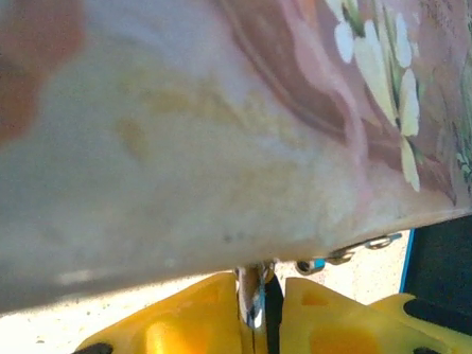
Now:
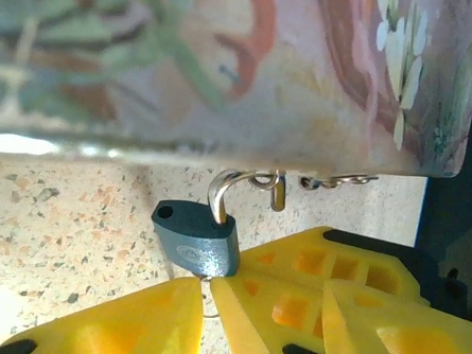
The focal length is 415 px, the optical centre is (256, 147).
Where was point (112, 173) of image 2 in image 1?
hidden
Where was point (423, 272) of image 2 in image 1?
moved
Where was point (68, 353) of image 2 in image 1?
on the gripper
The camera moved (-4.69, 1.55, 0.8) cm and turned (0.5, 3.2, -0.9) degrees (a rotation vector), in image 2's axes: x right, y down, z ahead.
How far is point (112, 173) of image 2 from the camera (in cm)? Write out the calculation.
Match in image 1: hidden, so can't triangulate
Estimated depth ~ 13.3 cm
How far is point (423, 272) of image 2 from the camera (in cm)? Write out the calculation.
Match in image 1: it moved, so can't triangulate
Estimated depth ~ 13.3 cm
